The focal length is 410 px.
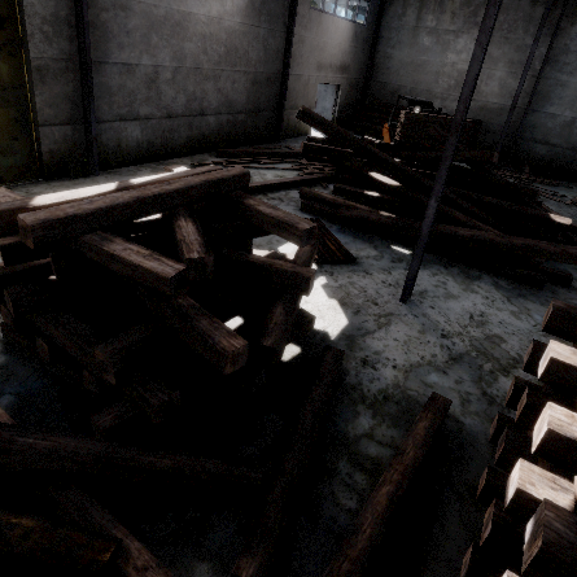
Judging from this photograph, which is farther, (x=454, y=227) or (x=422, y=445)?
(x=454, y=227)

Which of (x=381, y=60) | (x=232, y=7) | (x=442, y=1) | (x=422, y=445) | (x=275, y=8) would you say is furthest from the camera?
(x=381, y=60)

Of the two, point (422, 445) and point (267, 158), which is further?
point (267, 158)

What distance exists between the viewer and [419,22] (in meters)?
18.6

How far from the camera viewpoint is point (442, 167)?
18.2 ft

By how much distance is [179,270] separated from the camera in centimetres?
355

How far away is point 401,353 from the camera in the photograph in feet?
18.4

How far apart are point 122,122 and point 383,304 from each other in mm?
7963

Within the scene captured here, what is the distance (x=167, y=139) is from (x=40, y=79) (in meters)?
3.69

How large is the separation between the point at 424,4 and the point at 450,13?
133 centimetres

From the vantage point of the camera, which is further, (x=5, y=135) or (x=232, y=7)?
(x=232, y=7)

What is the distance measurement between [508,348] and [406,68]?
18290mm

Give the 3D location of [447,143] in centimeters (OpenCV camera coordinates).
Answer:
(218, -198, 540)

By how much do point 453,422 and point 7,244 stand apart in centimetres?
498

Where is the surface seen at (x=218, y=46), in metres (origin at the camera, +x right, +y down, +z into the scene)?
(-2.04, -7.15, 11.69)

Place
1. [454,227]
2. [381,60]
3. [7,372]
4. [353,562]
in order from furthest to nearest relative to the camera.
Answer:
[381,60]
[454,227]
[7,372]
[353,562]

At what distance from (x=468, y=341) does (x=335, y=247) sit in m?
3.07

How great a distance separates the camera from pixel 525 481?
8.28 feet

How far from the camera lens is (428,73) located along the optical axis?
19220 millimetres

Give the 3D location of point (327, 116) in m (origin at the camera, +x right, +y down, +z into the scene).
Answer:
(1.97, -8.61, 19.89)

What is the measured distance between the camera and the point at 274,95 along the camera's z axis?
14.9 metres

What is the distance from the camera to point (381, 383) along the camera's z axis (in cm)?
509

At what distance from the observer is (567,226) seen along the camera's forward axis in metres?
8.35
